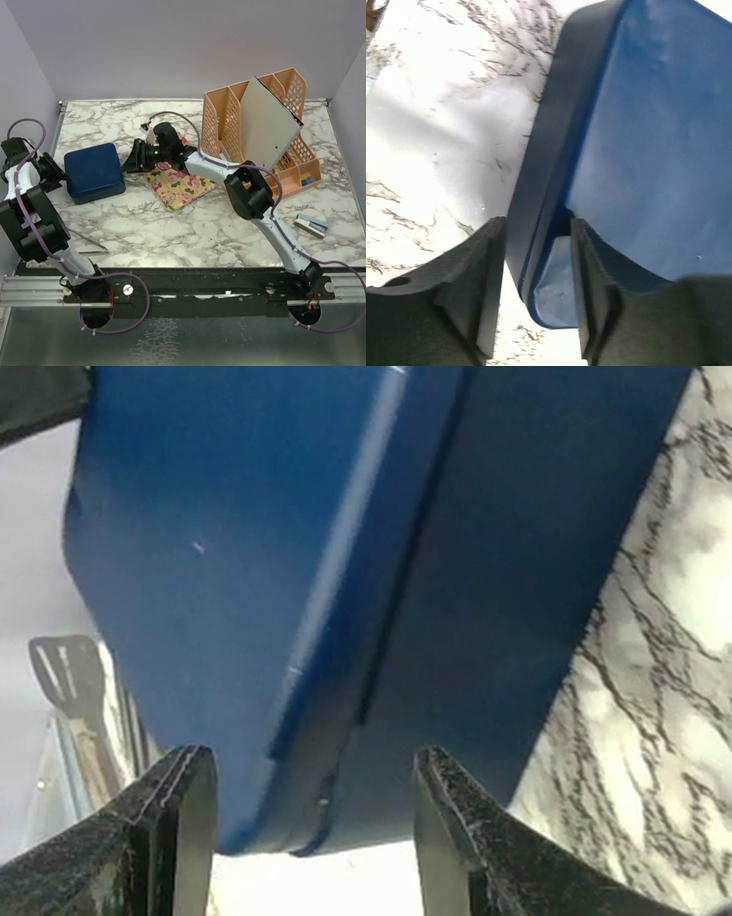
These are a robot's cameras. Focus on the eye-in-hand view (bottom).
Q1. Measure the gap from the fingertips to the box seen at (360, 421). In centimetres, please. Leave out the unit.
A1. 6.1

